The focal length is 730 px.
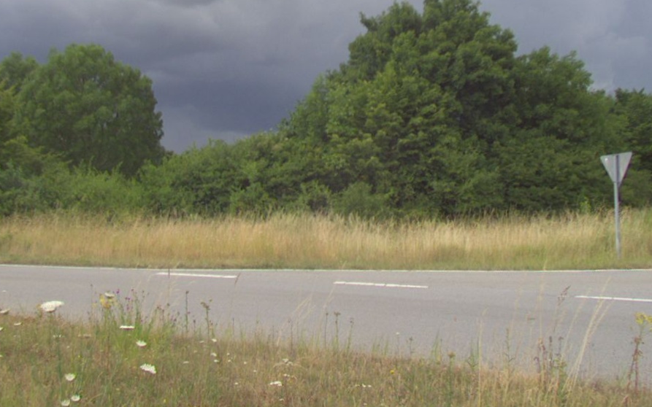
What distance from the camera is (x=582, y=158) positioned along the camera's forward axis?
29390 mm

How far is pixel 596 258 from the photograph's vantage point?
1630 centimetres

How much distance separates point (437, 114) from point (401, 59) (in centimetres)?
390

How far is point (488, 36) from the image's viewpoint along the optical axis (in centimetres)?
3096

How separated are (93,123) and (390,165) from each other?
12678 mm

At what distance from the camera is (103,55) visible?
3353cm

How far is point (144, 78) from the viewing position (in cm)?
3266

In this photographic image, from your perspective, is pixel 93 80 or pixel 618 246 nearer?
pixel 618 246

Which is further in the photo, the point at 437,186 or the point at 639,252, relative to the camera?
the point at 437,186

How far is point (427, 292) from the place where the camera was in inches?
416

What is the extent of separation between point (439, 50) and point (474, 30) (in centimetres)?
272

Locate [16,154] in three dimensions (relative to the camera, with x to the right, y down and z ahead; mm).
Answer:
(-12066, -1812, 27249)

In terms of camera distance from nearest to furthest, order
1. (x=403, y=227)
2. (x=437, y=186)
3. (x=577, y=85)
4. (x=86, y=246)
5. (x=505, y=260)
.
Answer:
(x=505, y=260), (x=86, y=246), (x=403, y=227), (x=437, y=186), (x=577, y=85)

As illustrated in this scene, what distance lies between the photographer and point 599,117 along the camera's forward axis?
30840 mm

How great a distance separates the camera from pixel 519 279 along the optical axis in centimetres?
1238

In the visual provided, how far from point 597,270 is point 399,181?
43.5 feet

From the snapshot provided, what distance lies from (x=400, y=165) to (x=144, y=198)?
9636 mm

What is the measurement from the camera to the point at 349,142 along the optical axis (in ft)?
92.2

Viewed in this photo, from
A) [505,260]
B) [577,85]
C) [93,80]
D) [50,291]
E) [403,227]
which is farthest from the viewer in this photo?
[93,80]

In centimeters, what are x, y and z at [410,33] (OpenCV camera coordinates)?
(341, -677, 3002)

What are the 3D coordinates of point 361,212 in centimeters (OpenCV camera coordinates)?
(114, 29, 2472)

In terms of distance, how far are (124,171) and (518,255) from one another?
63.9 feet

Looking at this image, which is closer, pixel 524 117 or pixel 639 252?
pixel 639 252
